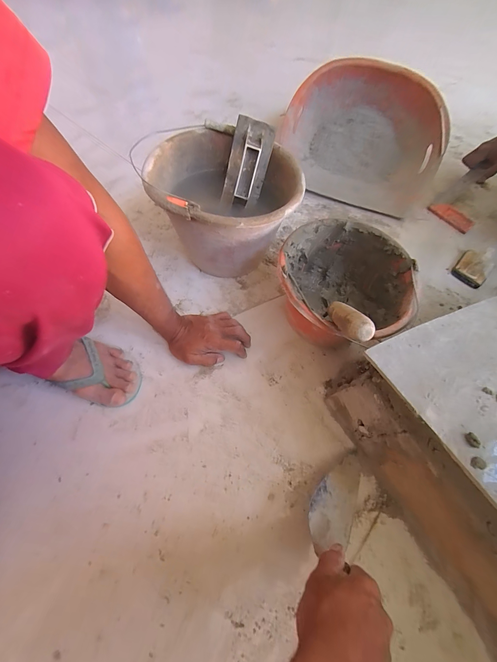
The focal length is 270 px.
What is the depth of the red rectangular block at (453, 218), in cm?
74.6
